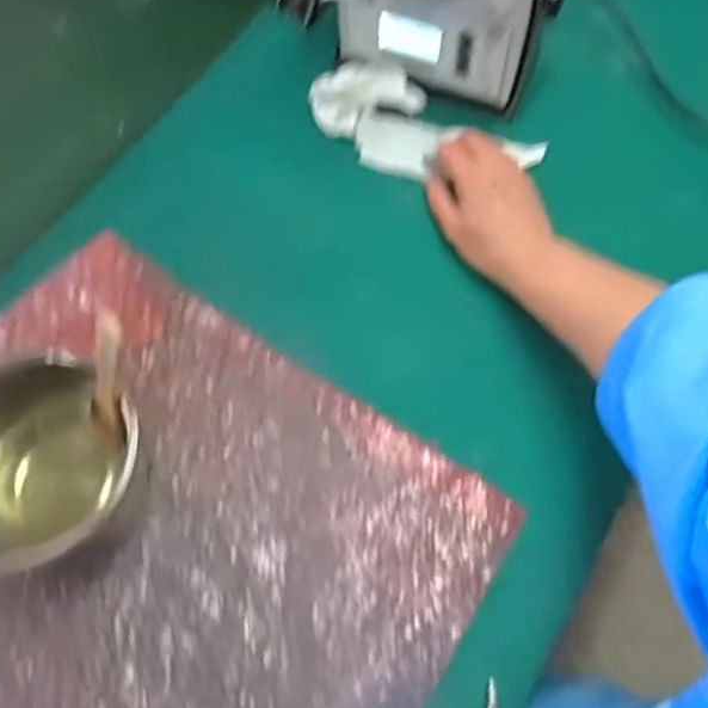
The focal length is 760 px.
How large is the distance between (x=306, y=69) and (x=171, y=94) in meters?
0.12

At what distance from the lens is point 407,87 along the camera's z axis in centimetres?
61.0

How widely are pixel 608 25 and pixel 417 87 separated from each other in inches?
6.92

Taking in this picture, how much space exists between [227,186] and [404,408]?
268mm

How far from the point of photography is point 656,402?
12.77 inches

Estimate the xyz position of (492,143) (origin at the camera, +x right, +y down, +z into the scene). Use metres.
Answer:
(0.105, -0.160, 0.557)

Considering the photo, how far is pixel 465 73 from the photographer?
591 mm

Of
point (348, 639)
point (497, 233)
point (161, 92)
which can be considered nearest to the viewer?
point (348, 639)

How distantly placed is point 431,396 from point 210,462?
0.852 ft

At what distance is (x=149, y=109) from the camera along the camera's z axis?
0.67 metres

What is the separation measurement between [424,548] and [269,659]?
109mm

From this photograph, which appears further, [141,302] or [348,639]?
[141,302]

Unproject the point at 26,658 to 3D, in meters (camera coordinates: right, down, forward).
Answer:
(-0.187, 0.172, 0.465)

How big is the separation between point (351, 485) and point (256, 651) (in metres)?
0.11

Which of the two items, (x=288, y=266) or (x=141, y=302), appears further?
(x=288, y=266)

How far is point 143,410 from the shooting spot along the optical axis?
523 millimetres

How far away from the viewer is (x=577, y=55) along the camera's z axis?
24.62 inches

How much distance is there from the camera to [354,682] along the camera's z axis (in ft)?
1.49

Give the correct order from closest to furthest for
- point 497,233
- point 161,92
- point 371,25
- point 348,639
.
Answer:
point 348,639 → point 497,233 → point 371,25 → point 161,92

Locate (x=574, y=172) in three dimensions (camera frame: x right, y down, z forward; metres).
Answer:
(0.195, -0.160, 0.646)

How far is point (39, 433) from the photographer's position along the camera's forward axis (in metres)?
0.49

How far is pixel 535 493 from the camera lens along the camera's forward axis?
0.65m

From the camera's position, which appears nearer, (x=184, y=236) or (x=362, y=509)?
(x=362, y=509)
